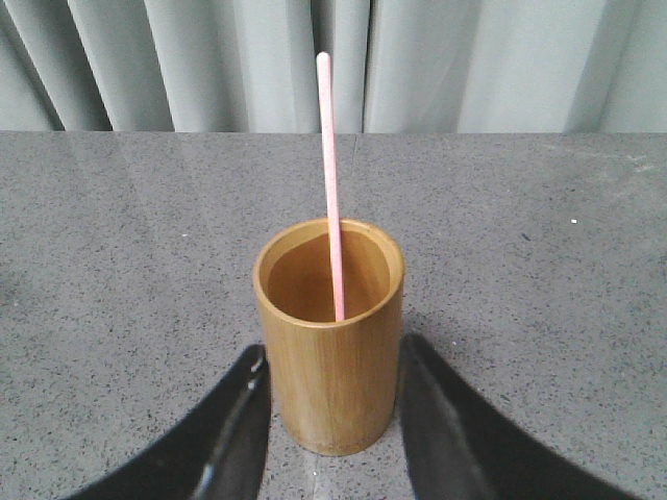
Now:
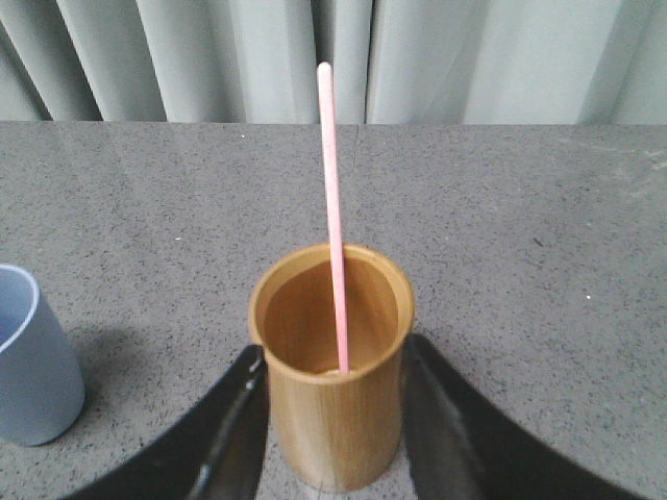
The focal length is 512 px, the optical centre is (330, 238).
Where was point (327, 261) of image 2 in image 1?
[326, 234]
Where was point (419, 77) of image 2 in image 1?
[413, 88]
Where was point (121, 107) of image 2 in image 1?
[131, 119]
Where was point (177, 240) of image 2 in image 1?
[184, 236]
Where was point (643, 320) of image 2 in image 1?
[625, 305]
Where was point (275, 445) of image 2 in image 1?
[276, 414]
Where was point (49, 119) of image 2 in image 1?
[62, 129]
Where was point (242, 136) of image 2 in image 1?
[245, 145]
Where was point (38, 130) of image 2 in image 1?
[51, 139]
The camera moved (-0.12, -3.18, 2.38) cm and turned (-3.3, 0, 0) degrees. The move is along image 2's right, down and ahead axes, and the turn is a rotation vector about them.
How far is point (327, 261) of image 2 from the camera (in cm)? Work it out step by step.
Same point in image 1: (326, 234)
Lens distortion: small
Without the rotation = (326, 234) rotated by (3.3, 0, 0) degrees = (326, 204)
Shift in y = 204 - 261 = -57 px
Pixels from centre = 204 - 238 = -34 px
Depth = (focal length · move down - pixels from centre · move ahead) / shift = (512 · (-3.18) - (-34) · 2.38) / (-57) = (-1628.16 - (-80.92)) / (-57) = -1547.24 / (-57) = 27.1 cm
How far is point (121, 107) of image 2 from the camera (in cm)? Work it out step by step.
Same point in image 1: (131, 119)
Lens distortion: small
Without the rotation = (131, 119) rotated by (3.3, 0, 0) degrees = (128, 87)
Shift in y = 87 - 107 = -20 px
Pixels from centre = 87 - 238 = -151 px
Depth = (focal length · move down - pixels from centre · move ahead) / shift = (512 · (-3.18) - (-151) · 2.38) / (-20) = (-1628.16 - (-359.38)) / (-20) = -1268.78 / (-20) = 63.4 cm
